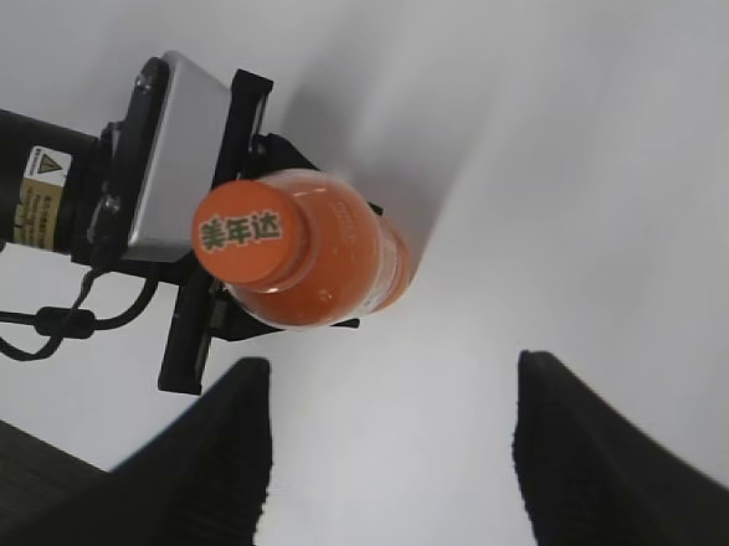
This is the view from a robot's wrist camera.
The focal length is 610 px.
If the bottle at column 293, row 241 were picked up and set down at the label at column 47, row 166, it would have traveled across the image to the left.
the depth move for the label at column 47, row 166 to reach the bottle at column 293, row 241, relative to the camera, is closer
Pushing the cap at column 246, row 232 to the label at column 47, row 166 moves it, in depth from the camera, farther
Moving the label at column 47, row 166 over to the cap at column 246, row 232 requires a horizontal shift in the frame to the right.
